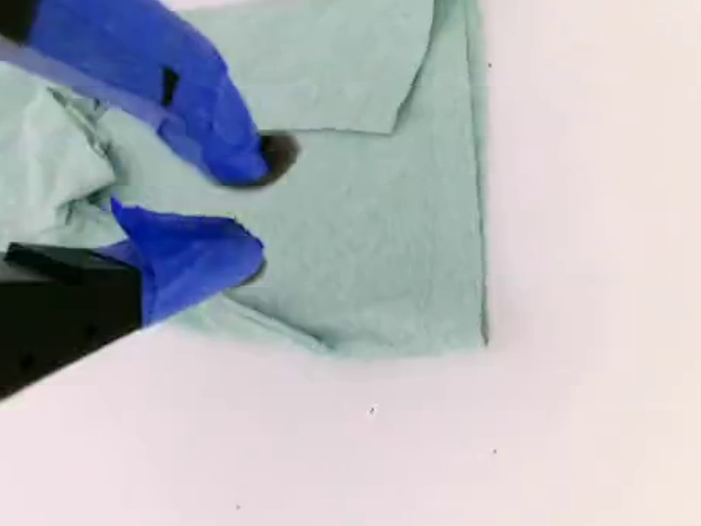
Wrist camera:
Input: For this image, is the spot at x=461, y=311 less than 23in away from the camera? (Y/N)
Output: Y
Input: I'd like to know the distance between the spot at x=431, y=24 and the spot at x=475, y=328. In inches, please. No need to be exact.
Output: 5
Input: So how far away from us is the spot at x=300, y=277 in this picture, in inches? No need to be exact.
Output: 12
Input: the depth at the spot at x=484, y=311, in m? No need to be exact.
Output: 0.27
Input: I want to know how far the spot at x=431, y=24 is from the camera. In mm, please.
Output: 274
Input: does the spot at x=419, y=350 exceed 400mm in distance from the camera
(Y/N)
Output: N
